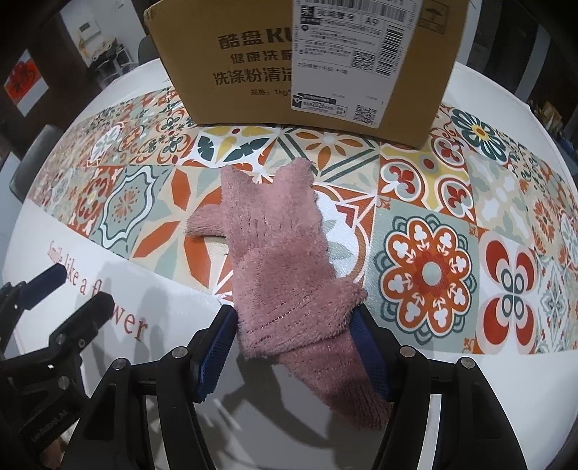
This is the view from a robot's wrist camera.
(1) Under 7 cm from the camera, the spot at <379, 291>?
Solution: No
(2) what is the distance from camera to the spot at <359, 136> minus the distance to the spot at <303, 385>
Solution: Just about 6.1 cm.
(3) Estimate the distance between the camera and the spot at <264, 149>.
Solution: Depth: 17.5 cm.
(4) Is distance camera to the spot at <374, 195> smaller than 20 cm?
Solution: Yes
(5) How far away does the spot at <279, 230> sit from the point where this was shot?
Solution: 12.4 cm, roughly.
